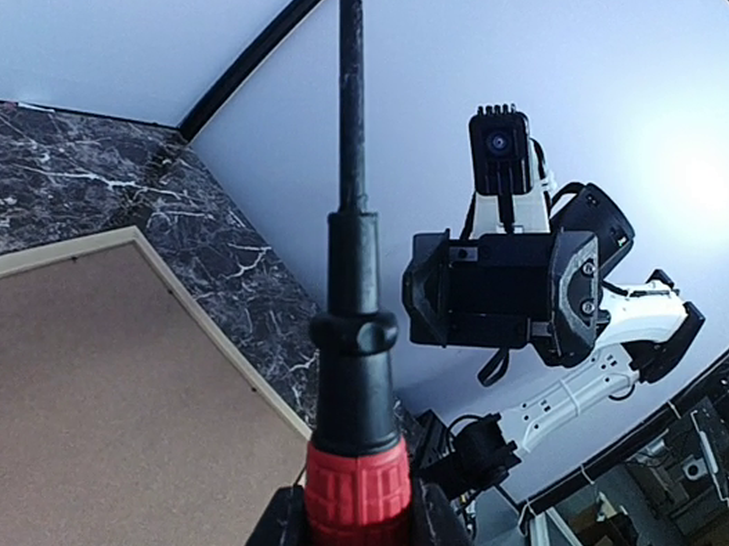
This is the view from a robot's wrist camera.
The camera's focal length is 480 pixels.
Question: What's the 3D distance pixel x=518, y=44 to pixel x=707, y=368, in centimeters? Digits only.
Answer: 66.7

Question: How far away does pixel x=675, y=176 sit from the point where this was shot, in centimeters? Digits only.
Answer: 67.4

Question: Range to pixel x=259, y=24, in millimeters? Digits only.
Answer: 786

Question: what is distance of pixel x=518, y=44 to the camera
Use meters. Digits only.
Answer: 0.718

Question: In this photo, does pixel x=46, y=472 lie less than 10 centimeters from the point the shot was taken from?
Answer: no

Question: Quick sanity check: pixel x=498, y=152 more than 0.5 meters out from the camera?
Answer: no

